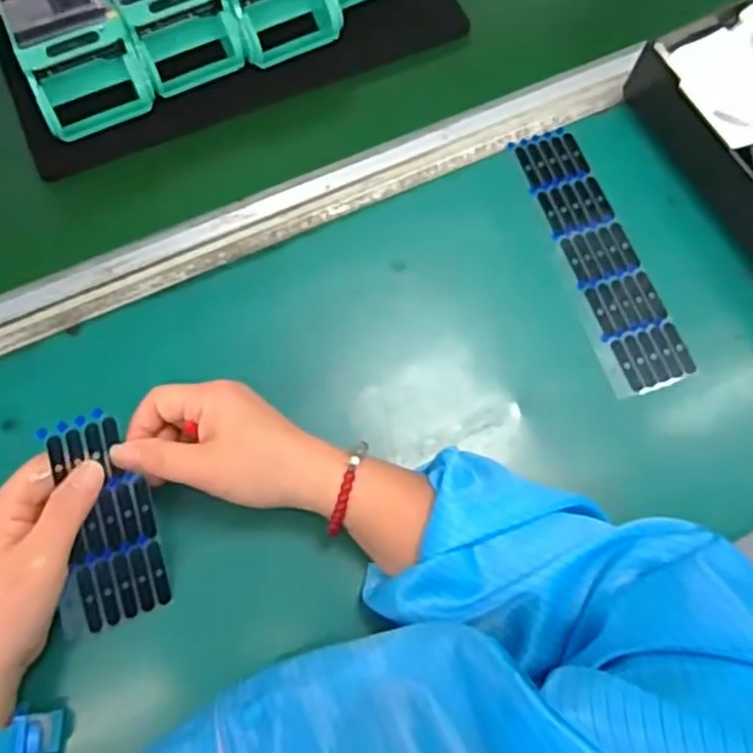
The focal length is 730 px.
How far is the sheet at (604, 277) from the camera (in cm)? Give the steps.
Edges: (532, 136), (664, 388)
Real size ≈ 19.7 cm
Apparent size = √((664 − 532)² + (388 − 136)²) = 284 px
Depth = focal length × real size ÷ apparent size = 730 × 19.7 ÷ 284 = 50.6 cm
